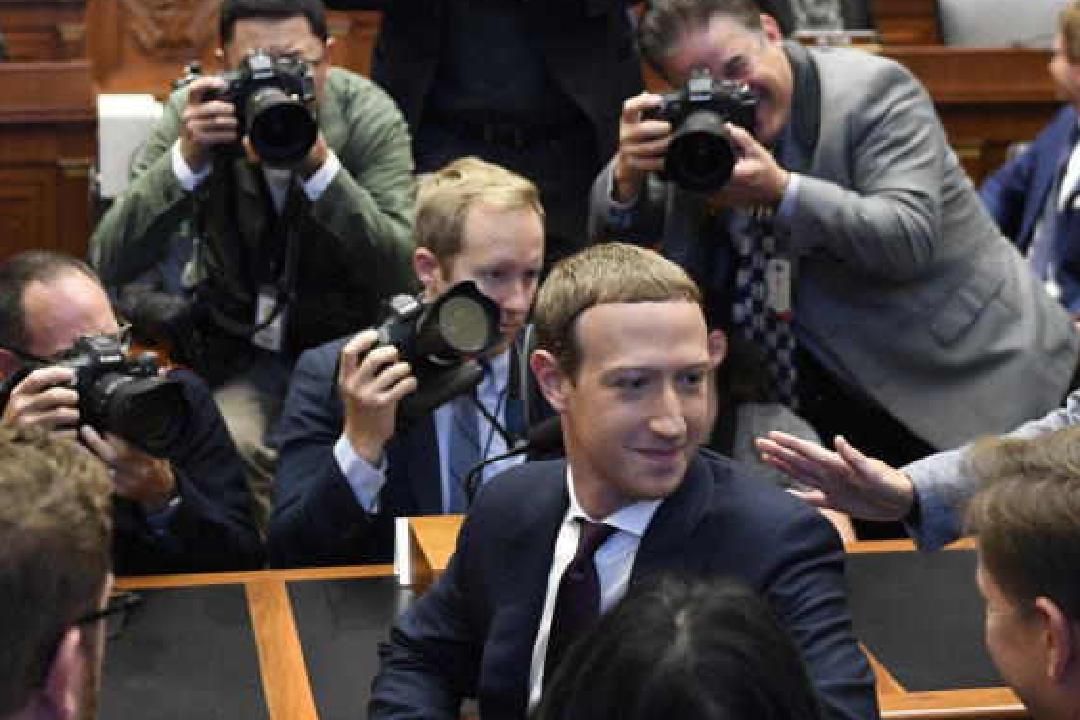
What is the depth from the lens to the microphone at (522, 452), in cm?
216.6
